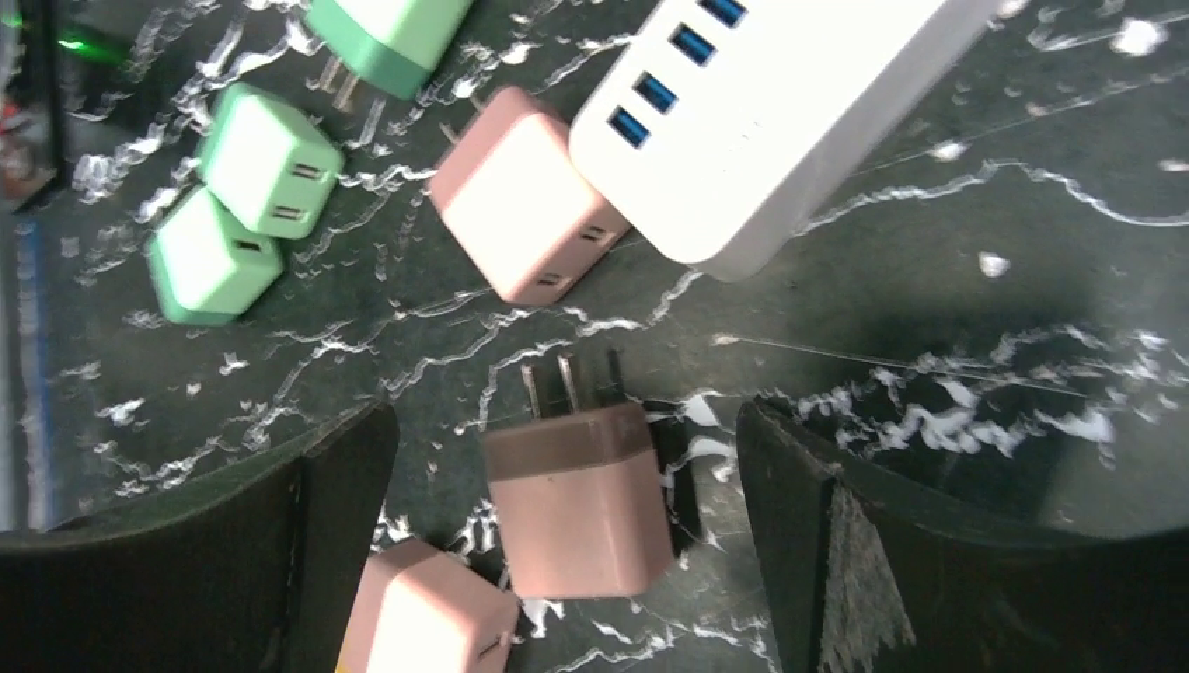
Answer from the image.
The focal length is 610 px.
(1) Reading this image like a line of English text, which would you reach first, the pink plug at pixel <534, 225> or the long white power strip at pixel <753, 94>?
Solution: The pink plug.
(2) If this photo were turned upside down, which would then appear higher in it: the long white power strip at pixel <753, 94> or the pink plug at pixel <534, 225>?
Solution: The pink plug.
(3) Which of the long white power strip at pixel <753, 94> or the pink plug at pixel <534, 225> would a wiper moving downward from the image's top border reach sooner?
Solution: The long white power strip.
